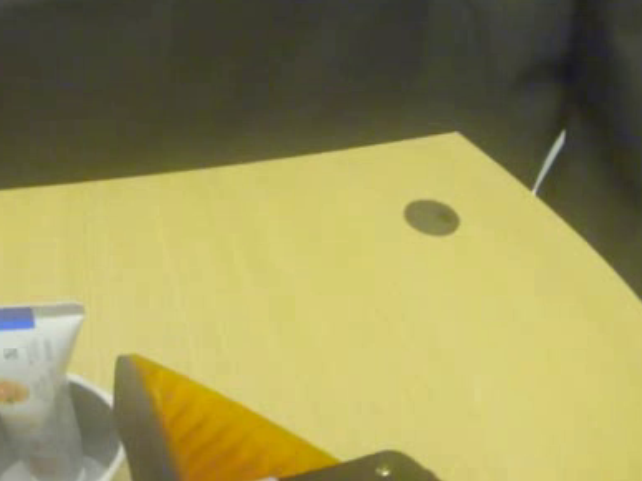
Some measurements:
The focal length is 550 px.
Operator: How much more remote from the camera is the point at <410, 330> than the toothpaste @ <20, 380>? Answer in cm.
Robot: With the toothpaste @ <20, 380> set to zero depth, the point at <410, 330> sits at 23.9 centimeters.
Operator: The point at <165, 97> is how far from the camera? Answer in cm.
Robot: The picture puts the point at <165, 97> at a depth of 53.5 centimeters.
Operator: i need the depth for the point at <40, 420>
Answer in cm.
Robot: The camera is separated from the point at <40, 420> by 17.0 centimeters.
